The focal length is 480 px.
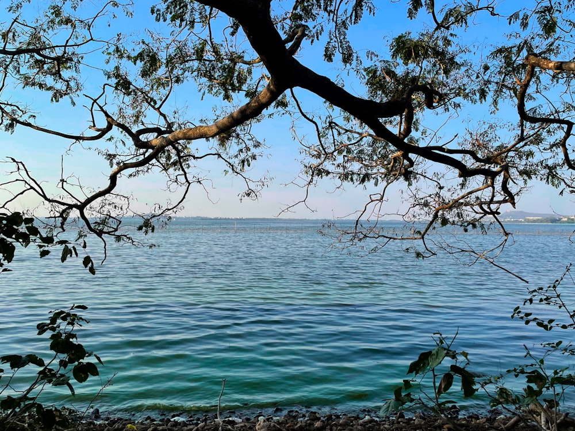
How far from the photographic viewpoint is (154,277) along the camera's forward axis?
18797mm

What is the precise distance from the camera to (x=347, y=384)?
7000mm

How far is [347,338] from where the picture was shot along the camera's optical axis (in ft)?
30.7

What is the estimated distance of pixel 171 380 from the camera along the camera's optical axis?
717 centimetres

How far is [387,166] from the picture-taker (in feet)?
20.5

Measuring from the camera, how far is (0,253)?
7.54ft

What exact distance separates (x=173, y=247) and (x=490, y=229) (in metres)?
32.3

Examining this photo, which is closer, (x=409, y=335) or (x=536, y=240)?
(x=409, y=335)

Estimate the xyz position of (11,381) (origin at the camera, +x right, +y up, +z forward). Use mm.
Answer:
(-4054, -2439, 7066)

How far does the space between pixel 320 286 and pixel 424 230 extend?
11.4m

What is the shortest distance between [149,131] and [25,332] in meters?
7.15

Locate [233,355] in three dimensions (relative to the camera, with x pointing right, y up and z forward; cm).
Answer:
(-94, -242, 830)

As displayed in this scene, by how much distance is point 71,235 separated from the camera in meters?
56.7

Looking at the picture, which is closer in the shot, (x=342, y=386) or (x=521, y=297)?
(x=342, y=386)

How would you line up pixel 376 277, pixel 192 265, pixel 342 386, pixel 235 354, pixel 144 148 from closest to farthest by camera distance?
pixel 144 148, pixel 342 386, pixel 235 354, pixel 376 277, pixel 192 265

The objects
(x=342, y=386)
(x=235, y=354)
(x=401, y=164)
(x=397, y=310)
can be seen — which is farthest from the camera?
(x=397, y=310)

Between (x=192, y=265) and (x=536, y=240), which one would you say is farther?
(x=536, y=240)

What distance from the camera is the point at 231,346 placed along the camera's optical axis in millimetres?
8820

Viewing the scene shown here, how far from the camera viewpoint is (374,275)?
785 inches

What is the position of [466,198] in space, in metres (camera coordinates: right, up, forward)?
(2.20, 0.21, 5.93)

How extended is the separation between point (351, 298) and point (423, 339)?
4960 mm

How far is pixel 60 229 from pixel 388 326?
302 inches

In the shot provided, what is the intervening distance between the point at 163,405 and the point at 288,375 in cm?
196
